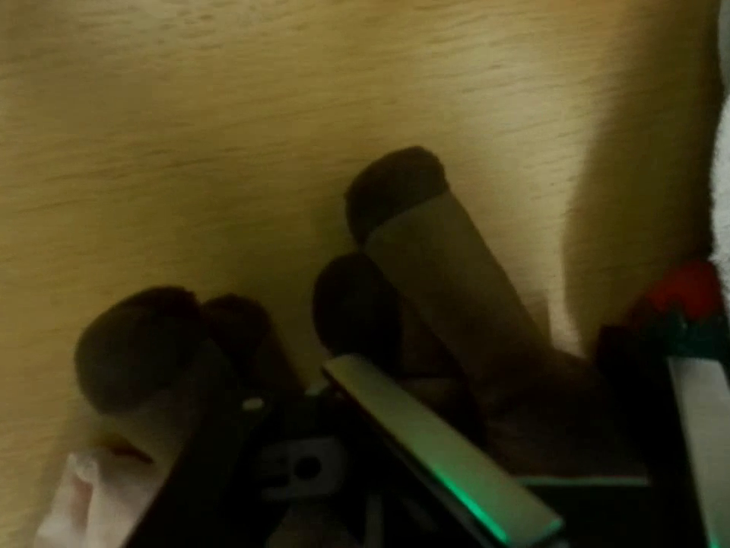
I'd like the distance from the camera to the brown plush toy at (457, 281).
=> 0.138 metres
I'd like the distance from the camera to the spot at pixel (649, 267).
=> 0.189 metres
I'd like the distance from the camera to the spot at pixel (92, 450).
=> 0.172 metres
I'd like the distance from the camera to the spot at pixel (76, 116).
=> 0.168 metres
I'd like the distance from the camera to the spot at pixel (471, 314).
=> 0.138 metres
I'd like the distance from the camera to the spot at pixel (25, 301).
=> 0.175 metres
